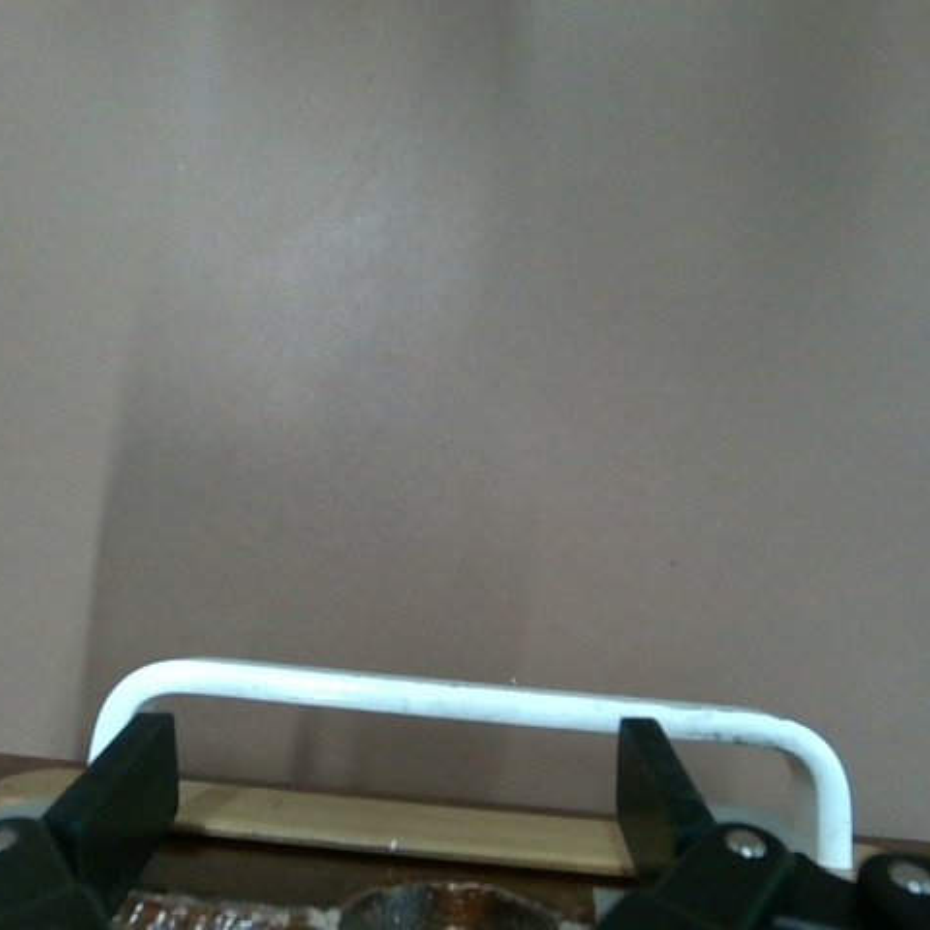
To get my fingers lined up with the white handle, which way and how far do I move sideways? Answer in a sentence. With respect to the gripper tips, the lateral displacement of the white handle is 9.8cm right.
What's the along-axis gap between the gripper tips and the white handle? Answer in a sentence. To be level with the white handle, the gripper must still advance 0.8cm.
